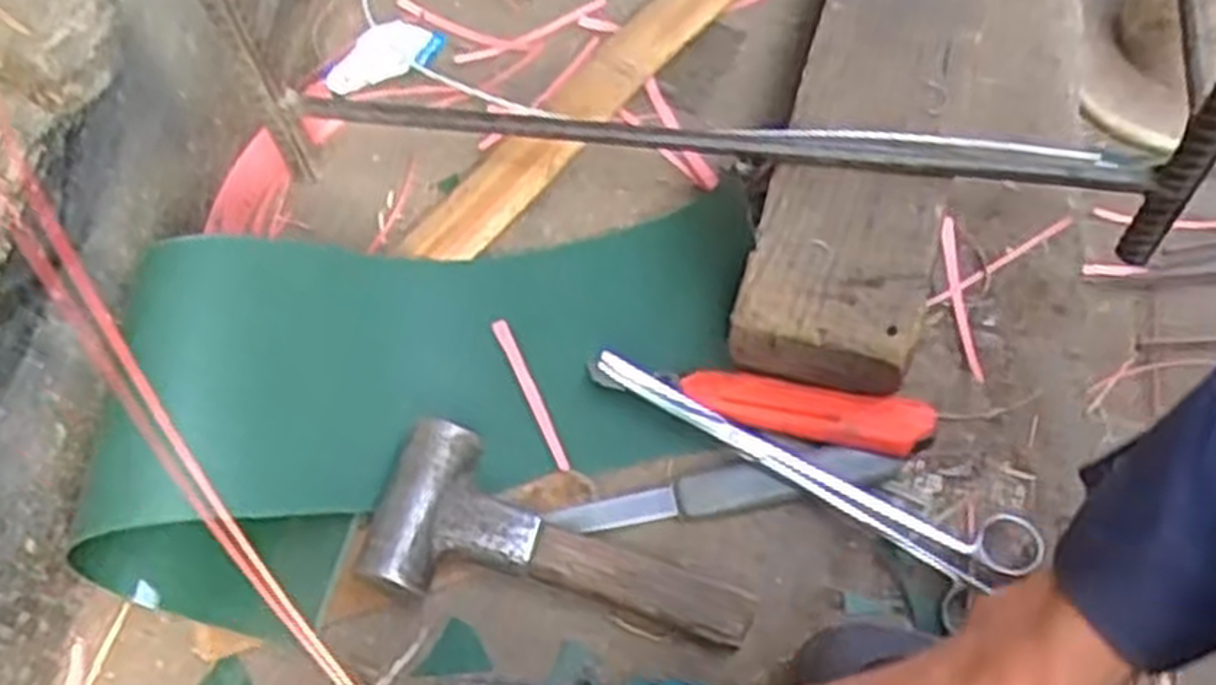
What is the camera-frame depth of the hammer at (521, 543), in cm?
56.2
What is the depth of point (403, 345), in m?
0.538
